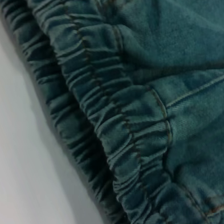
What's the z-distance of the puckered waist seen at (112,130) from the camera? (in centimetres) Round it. Approx. 19 cm.
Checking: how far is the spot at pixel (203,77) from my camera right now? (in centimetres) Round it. Approx. 24 cm.
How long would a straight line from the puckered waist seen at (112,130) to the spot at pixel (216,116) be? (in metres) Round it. Approx. 0.08 m.
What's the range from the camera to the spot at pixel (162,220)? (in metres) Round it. Approx. 0.19 m.
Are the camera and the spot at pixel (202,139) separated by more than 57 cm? No.
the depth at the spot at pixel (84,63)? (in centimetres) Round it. Approx. 20 cm.
